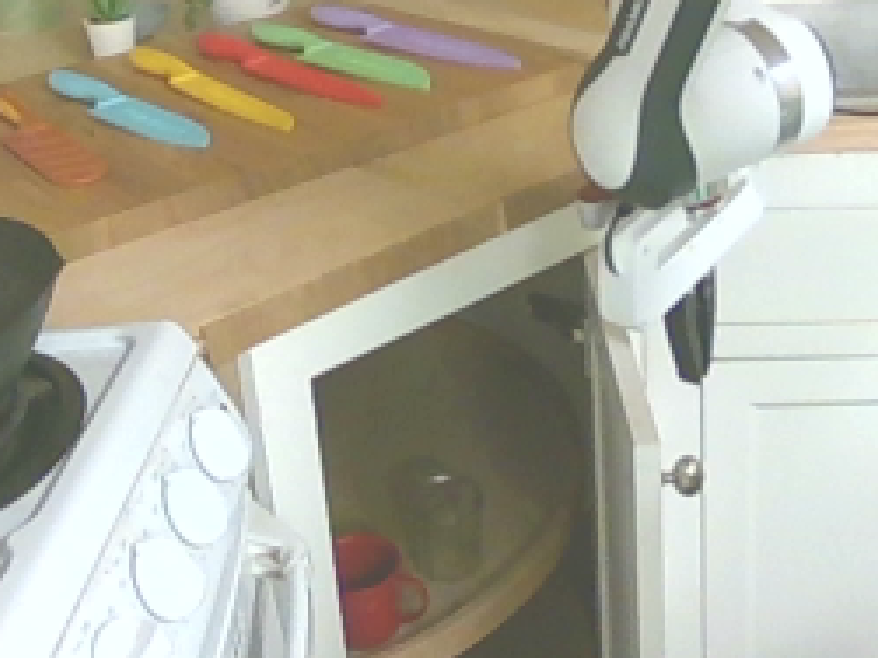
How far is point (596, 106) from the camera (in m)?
0.861
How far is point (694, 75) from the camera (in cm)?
81.6
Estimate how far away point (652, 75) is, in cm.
81.7
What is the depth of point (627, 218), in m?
0.985
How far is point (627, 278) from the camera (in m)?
0.977
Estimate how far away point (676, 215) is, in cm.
100.8
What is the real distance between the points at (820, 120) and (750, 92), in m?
0.066
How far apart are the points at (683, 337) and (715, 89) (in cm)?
28.5
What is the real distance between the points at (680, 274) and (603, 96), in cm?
22.4
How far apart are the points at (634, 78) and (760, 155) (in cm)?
11.7
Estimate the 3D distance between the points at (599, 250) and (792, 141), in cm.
16.3
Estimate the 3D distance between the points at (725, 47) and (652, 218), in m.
0.160
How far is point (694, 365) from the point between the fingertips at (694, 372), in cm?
2.0
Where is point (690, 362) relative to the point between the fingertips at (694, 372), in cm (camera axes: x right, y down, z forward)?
-0.6, -1.1, -1.8
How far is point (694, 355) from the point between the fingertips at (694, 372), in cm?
3.2
